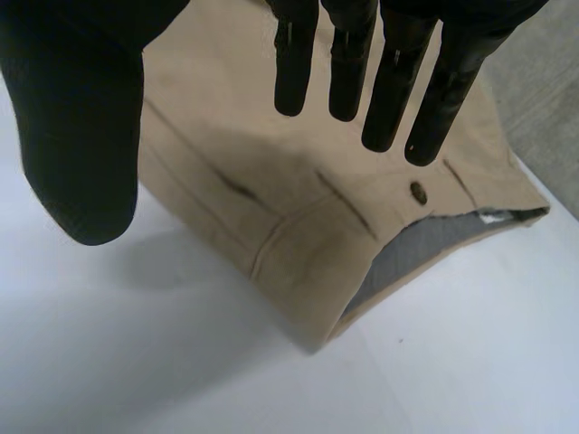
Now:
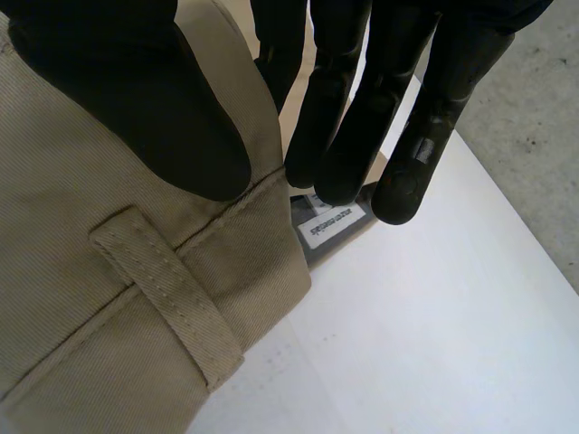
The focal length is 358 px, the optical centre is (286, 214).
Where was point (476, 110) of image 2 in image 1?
[574, 171]
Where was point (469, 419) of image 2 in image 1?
out of view
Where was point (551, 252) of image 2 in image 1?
out of view
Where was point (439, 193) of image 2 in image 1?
[548, 263]
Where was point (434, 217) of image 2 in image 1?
[549, 293]
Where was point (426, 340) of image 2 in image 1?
out of view
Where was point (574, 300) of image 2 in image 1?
out of view
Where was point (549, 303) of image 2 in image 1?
out of view
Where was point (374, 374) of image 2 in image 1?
out of view
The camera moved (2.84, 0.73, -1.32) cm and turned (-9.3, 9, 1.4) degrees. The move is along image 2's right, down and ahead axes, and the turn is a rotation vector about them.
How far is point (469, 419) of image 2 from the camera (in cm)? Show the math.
In image 1: out of view, so can't triangulate
Estimated depth ≈ 23.2 cm
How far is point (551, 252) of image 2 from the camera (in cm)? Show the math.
In image 1: out of view, so can't triangulate
Estimated depth ≈ 55.7 cm
